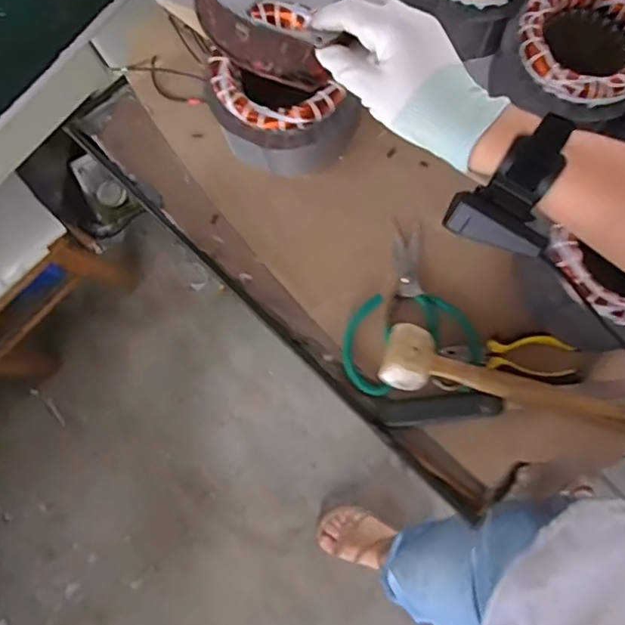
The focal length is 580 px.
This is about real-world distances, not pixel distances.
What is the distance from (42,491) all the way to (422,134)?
143.4 cm

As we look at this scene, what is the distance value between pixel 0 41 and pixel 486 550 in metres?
0.896

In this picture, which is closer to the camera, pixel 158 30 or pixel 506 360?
pixel 506 360

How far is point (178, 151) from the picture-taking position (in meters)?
0.658

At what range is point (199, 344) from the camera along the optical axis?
155.9 centimetres

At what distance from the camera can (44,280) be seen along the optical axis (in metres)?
1.268

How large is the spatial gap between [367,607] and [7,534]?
2.799 ft

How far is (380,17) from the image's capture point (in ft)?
1.179

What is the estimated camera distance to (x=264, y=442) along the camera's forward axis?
1493 mm

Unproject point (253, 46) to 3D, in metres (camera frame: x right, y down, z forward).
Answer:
(-0.044, -0.202, 0.420)

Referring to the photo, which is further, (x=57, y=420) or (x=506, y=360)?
(x=57, y=420)

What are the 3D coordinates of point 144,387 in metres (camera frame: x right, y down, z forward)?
(-0.403, 0.172, 1.497)

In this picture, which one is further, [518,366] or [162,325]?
[162,325]

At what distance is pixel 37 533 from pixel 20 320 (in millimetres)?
551

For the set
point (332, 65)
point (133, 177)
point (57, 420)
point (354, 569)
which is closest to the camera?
point (332, 65)

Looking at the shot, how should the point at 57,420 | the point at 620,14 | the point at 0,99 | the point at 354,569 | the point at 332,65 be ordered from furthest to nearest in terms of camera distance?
1. the point at 57,420
2. the point at 354,569
3. the point at 0,99
4. the point at 620,14
5. the point at 332,65

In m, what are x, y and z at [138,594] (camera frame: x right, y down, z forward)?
(-0.392, 0.637, 1.481)

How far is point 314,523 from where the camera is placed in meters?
1.445

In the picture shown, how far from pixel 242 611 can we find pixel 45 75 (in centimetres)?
122.0

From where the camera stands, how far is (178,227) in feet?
2.112

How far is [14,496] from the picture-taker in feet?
4.935

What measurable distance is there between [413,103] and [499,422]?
0.339 metres

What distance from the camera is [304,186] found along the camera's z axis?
25.01 inches
